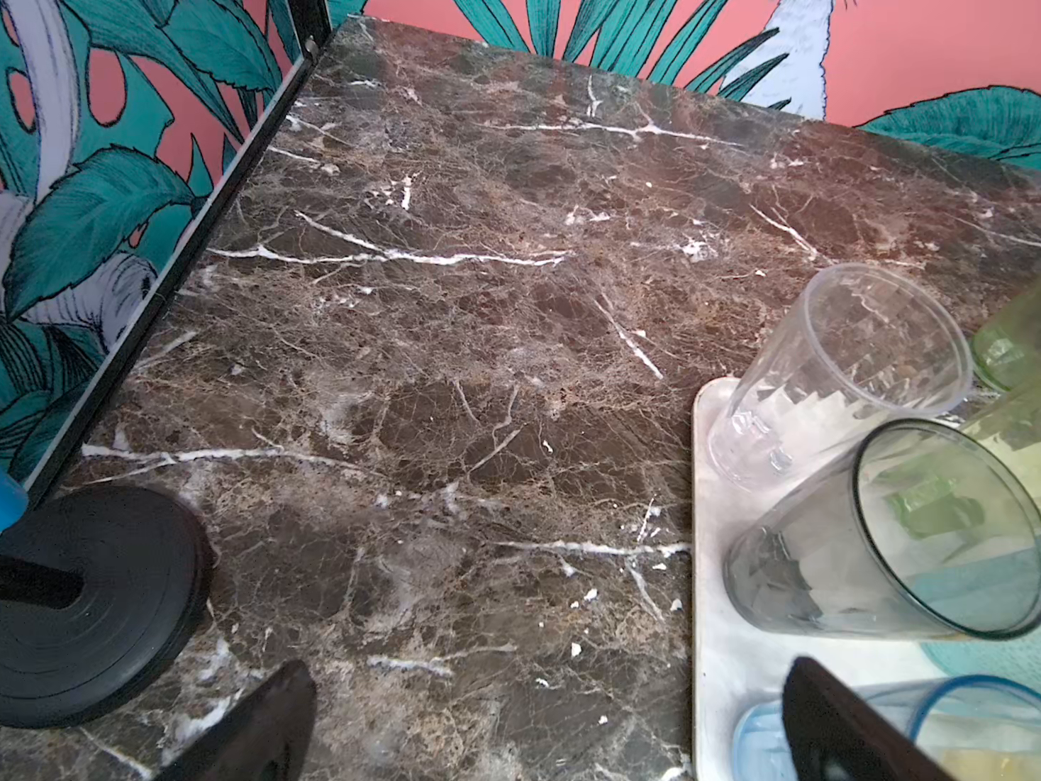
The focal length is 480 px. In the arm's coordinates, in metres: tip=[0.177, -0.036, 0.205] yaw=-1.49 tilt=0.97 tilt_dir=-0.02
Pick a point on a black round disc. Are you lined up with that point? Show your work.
Black round disc: at (40, 666)
Spot straight below the gripper: (491, 688)
Error right in the image: about -0.221 m
Error up in the image: about 0.009 m
Image right, in the arm's axes = (cos(yaw), sin(yaw)) = (cos(-1.49), sin(-1.49)) = (0.081, -0.997)
Image up, in the arm's axes = (-sin(yaw), cos(yaw)) = (0.997, 0.081)
Move = error right * image right + error up * image up = -0.221 * (0.081, -0.997) + 0.009 * (0.997, 0.081) = (-0.009, 0.221) m
New position = tip + move = (0.177, -0.036) + (-0.009, 0.221) = (0.168, 0.185) m
Distance to move = sqrt((-0.009)^2 + 0.221^2) = 0.221 m
Lined up (within 0.02 m)? 0.221 >= 0.02, so no
